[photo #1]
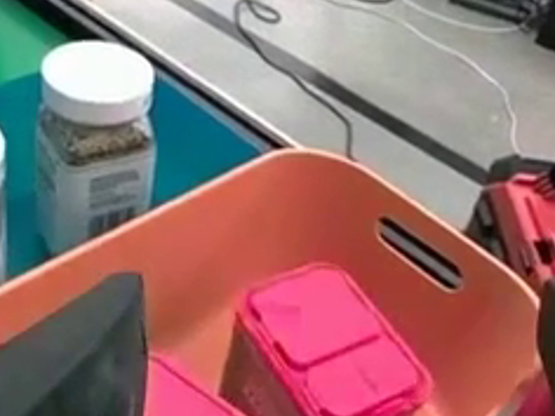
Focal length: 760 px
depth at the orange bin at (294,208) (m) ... 0.36
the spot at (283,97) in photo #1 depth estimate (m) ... 2.11
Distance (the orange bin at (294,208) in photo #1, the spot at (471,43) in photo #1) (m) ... 2.37
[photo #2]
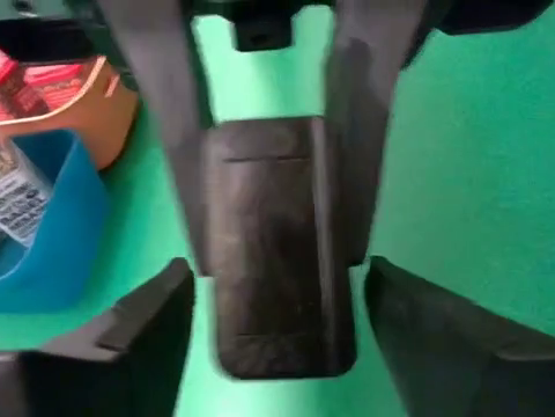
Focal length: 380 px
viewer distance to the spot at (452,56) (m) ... 0.36
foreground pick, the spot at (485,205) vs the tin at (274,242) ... tin at (274,242)
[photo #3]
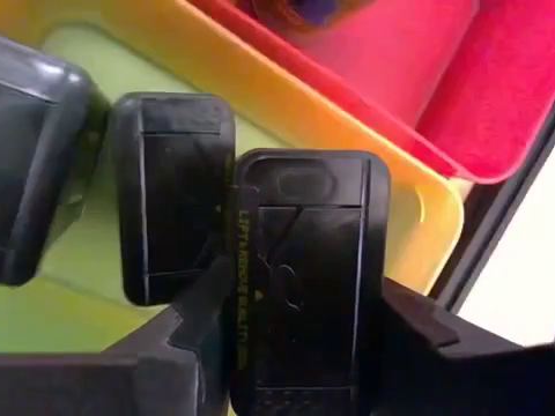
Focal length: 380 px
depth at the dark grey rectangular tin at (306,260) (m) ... 0.08
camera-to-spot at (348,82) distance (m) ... 0.19
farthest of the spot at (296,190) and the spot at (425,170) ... spot at (425,170)
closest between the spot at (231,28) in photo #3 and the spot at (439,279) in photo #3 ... spot at (231,28) in photo #3
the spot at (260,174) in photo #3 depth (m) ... 0.07
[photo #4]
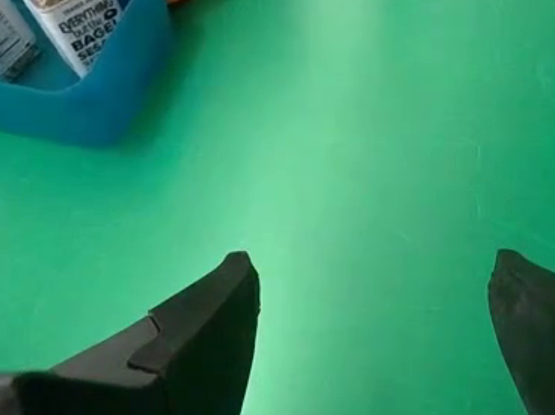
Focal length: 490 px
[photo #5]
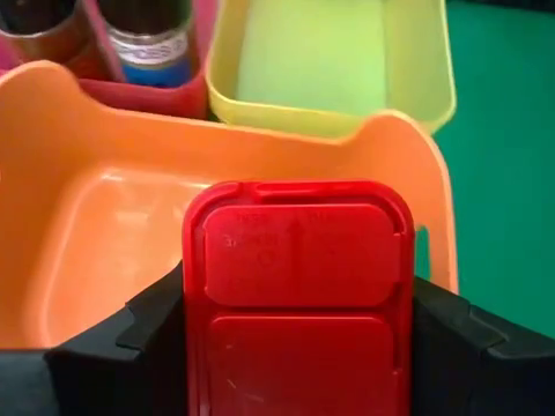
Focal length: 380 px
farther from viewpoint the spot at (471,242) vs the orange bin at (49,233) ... spot at (471,242)
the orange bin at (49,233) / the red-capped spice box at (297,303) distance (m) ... 0.18
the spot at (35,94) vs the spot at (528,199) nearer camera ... spot at (35,94)
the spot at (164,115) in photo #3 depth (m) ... 0.10
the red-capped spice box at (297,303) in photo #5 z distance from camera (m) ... 0.07
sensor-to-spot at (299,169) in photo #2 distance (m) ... 0.08
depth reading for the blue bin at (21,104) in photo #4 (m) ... 0.29
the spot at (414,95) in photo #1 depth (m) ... 2.25
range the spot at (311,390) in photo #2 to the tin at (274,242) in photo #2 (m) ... 0.16
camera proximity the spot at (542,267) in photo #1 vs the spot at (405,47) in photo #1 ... spot at (542,267) in photo #1
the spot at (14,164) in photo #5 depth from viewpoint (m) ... 0.17
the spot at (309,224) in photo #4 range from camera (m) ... 0.29
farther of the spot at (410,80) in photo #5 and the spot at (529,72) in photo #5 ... spot at (529,72) in photo #5
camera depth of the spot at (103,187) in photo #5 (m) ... 0.22
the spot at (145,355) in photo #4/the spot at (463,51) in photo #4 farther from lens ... spot at (463,51) in photo #4
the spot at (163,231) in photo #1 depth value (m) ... 0.31
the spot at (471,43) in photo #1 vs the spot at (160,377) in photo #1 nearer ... spot at (160,377) in photo #1
